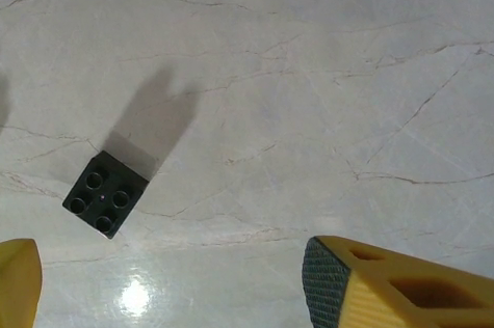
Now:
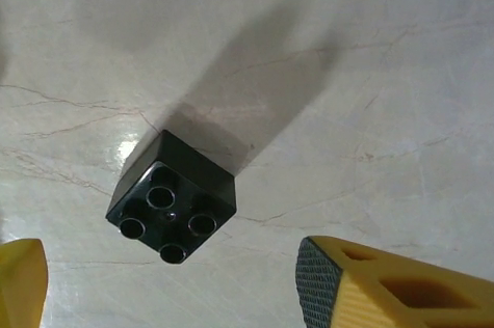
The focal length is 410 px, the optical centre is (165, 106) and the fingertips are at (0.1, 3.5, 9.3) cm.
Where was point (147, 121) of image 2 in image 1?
[92, 146]
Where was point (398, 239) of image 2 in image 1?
[265, 224]
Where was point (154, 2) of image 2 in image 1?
[93, 72]
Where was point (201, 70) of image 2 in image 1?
[121, 110]
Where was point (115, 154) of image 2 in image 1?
[73, 170]
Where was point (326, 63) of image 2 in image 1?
[192, 101]
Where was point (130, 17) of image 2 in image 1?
[80, 80]
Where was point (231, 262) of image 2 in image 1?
[155, 254]
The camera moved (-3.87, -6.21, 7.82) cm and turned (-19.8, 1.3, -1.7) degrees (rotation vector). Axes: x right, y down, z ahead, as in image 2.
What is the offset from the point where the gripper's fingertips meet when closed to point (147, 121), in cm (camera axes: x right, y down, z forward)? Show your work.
Match in image 1: (92, 146)
Lens distortion: small
With the camera's turn undone = (92, 146) rotated by (19.8, -1.3, 1.7) degrees = (81, -1)
Parallax in y = -1 − 121 = -122 px
Pixels from centre = -1 − 106 = -107 px
Depth = (focal length × move down − pixels from centre × move ahead) ÷ parallax = (410 × (-6.21) − (-107) × 7.82) ÷ (-122) = (-2546.1 − (-836.74)) ÷ (-122) = -1709.36 ÷ (-122) = 14.0 cm
Right of the camera = (x − centre x) × depth ÷ focal length = (147 − 165) × 14.0 ÷ 410 = -0.6 cm
Down from the camera = (y − centre y) × depth ÷ focal length = (121 − 106) × 14.0 ÷ 410 = 0.5 cm
From the fingertips = (right, down, depth) − fingertips = (-0.6, 0.5, 14.0) − (0.1, 3.5, 9.3) = (-0.7, -3.0, 4.7) cm
Between the fingers? no
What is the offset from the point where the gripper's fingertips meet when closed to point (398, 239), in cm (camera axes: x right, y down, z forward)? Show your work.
Match in image 1: (265, 224)
Lens distortion: small
With the camera's turn undone = (265, 224) rotated by (19.8, -1.3, 1.7) degrees = (250, 82)
Parallax in y = 82 − 239 = -157 px
Pixels from centre = 82 − 106 = -24 px
Depth = (focal length × move down − pixels from centre × move ahead) ÷ parallax = (410 × (-6.21) − (-24) × 7.82) ÷ (-157) = (-2546.1 − (-187.68)) ÷ (-157) = -2358.42 ÷ (-157) = 15.0 cm
Right of the camera = (x − centre x) × depth ÷ focal length = (398 − 165) × 15.0 ÷ 410 = 8.5 cm
Down from the camera = (y − centre y) × depth ÷ focal length = (239 − 106) × 15.0 ÷ 410 = 4.9 cm
From the fingertips = (right, down, depth) − fingertips = (8.5, 4.9, 15.0) − (0.1, 3.5, 9.3) = (8.4, 1.4, 5.7) cm
Between the fingers? no
